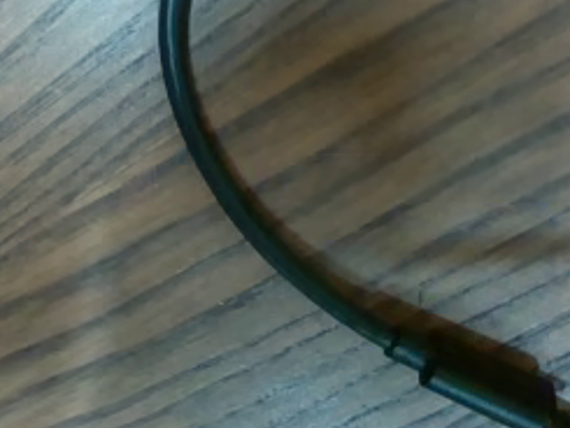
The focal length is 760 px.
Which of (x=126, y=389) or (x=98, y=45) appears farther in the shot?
(x=126, y=389)

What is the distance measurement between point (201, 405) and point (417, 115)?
0.225 ft

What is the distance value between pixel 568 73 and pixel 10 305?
10.8 cm

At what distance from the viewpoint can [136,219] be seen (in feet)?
0.450

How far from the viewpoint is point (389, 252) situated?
0.457 feet

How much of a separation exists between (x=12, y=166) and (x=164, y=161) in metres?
0.028

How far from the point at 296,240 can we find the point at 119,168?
34mm

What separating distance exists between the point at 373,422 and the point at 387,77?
6.5 cm

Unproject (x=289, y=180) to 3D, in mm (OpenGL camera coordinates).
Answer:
(0, 6, -135)

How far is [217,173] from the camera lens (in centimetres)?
13.3

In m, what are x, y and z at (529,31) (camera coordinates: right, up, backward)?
(0.039, 0.030, -0.128)

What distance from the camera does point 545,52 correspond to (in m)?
0.129

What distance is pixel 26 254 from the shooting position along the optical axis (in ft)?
0.457

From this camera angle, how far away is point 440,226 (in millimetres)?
138

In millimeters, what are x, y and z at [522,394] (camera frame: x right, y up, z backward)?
(41, -32, -144)

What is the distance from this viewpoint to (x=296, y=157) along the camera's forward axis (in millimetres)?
134

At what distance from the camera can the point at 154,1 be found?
0.126m

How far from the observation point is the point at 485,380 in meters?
0.144
